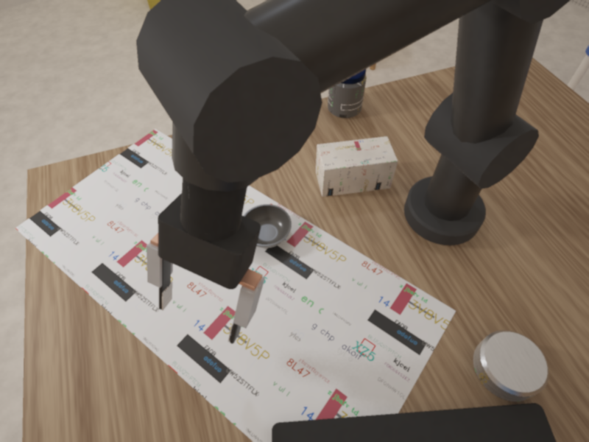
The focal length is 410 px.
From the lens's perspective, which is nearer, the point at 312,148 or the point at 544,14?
the point at 544,14

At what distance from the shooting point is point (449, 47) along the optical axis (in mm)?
2127

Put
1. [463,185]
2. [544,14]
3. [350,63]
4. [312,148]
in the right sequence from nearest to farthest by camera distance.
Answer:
[350,63] → [544,14] → [463,185] → [312,148]

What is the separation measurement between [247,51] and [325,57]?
6.3 cm

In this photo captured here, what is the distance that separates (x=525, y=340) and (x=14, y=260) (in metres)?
1.52

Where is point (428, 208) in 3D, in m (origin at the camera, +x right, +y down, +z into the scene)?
(0.218, -0.021, 0.668)

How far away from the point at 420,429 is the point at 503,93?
0.40m

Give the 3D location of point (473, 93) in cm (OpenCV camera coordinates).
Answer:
(19.4, -13.8, 44.6)

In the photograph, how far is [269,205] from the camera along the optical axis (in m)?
0.68

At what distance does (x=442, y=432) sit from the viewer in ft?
1.64

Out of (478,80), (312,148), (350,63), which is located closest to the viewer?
(350,63)

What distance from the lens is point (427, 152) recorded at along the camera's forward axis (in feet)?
2.60

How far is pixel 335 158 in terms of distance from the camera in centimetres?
68.8

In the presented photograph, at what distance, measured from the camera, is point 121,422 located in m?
0.52

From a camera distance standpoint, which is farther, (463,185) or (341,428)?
(463,185)

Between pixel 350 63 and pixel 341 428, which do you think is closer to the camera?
pixel 350 63

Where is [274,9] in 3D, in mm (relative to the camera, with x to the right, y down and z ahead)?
(-13, -140, 272)

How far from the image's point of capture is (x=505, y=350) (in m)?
0.53

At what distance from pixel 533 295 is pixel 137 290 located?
0.60 metres

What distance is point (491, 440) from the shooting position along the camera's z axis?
19.39 inches

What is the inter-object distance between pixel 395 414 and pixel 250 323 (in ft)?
0.74

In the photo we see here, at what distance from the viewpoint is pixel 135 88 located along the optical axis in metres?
1.94

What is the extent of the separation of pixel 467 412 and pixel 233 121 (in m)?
0.47
